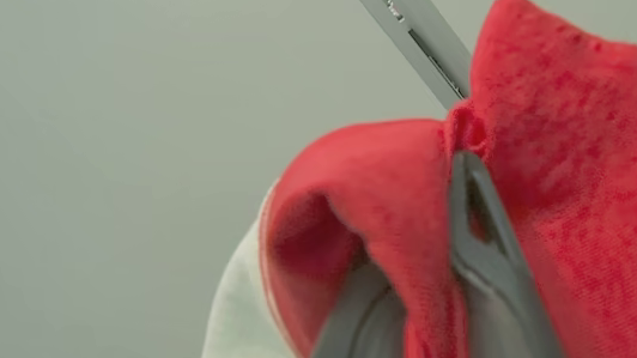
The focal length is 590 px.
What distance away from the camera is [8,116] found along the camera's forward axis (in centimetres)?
49.4

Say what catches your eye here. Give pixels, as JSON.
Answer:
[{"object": "fabric", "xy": [612, 266]}]

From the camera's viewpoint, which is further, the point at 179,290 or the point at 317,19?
the point at 317,19

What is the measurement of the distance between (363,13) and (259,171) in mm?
231

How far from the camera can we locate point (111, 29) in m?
0.539

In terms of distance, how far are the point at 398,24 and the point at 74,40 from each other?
0.348 m

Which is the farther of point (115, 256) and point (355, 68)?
point (355, 68)

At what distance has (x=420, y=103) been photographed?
680mm

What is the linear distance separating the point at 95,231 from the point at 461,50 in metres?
0.466

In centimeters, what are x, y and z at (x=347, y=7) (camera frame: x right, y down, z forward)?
(3.5, -19.6, 65.6)

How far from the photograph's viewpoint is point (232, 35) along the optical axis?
591 mm

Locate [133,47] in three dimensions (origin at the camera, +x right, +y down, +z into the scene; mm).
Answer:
(-162, -119, 545)

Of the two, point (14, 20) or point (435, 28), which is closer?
point (14, 20)

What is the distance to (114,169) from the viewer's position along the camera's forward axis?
0.523 meters

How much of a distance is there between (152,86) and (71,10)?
0.297ft

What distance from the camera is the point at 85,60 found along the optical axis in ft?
1.725

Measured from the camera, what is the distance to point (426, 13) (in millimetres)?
707

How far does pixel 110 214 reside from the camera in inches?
20.35
